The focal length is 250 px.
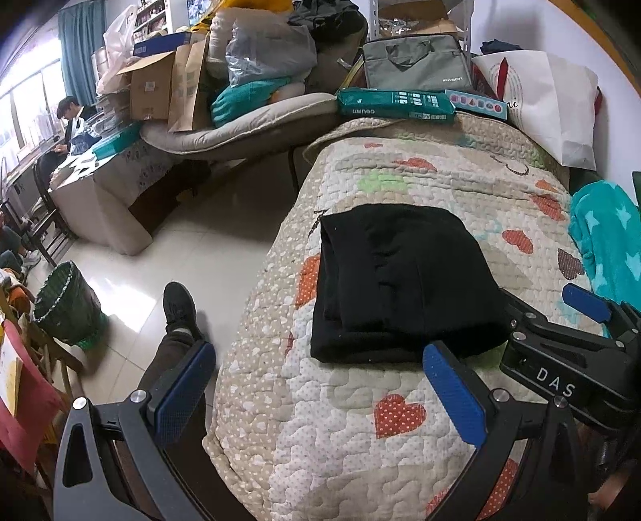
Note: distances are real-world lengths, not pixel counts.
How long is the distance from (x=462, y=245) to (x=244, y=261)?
2.347ft

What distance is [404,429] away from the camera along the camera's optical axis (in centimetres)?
16.9

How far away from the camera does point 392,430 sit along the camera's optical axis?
170mm

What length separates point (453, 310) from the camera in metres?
0.173

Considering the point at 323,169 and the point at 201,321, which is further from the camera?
the point at 201,321

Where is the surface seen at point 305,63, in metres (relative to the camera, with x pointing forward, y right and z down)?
(0.644, -0.052, -0.725)

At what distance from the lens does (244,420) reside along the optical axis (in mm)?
199

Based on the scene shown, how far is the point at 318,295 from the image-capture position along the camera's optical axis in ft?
0.843

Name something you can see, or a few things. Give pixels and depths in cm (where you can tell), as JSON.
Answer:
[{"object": "dark shoe", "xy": [181, 308], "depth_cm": 55.7}, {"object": "cluttered worktop", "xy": [100, 175]}, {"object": "seated person", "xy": [67, 115]}, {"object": "quilt", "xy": [359, 420], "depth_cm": 18.0}, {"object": "tiled floor", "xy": [152, 248], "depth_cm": 91.7}, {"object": "green wastebasket", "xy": [65, 308]}]

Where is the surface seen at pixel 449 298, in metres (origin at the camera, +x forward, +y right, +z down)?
(0.181, 0.105, 0.024)

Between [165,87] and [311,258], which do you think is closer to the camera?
[311,258]

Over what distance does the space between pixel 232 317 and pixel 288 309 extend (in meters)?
0.453

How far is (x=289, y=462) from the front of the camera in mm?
163

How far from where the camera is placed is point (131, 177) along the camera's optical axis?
78.9cm

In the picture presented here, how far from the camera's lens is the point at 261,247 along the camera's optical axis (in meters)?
0.848

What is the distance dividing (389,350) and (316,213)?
0.829 feet

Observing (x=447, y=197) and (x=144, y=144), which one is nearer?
(x=447, y=197)

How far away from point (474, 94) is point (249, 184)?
1070 millimetres
